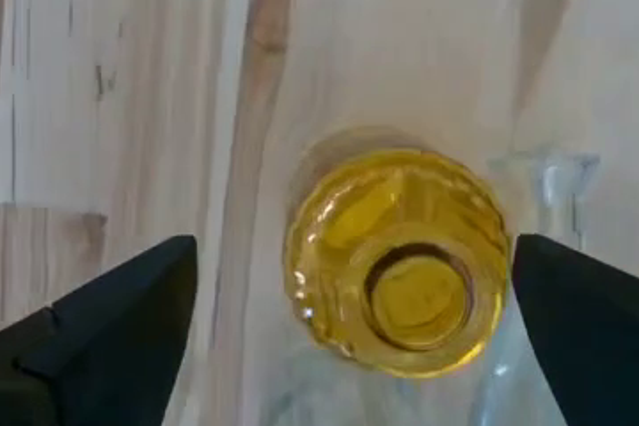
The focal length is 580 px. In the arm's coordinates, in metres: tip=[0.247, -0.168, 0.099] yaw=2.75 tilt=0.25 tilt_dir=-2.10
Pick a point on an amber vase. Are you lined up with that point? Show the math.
Amber vase: at (400, 265)
Spot straight below the gripper: (349, 230)
Error right in the picture ≈ 0.012 m
Error up in the picture ≈ -0.008 m
Picture right, in the arm's axes = (cos(yaw), sin(yaw)) = (cos(2.75), sin(2.75)) = (-0.924, 0.382)
Picture up, in the arm's axes = (-sin(yaw), cos(yaw)) = (-0.382, -0.924)
Move = error right × picture right + error up × picture up = 0.012 × (-0.924, 0.382) + (-0.008) × (-0.382, -0.924) = (-0.008, 0.012) m
Target = tip + move = (0.247, -0.168) + (-0.008, 0.012) = (0.239, -0.156) m
Length of the move = √((-0.008)² + 0.012²) = 0.014 m
Lined up (within 0.02 m)? 0.014 < 0.02, so yes
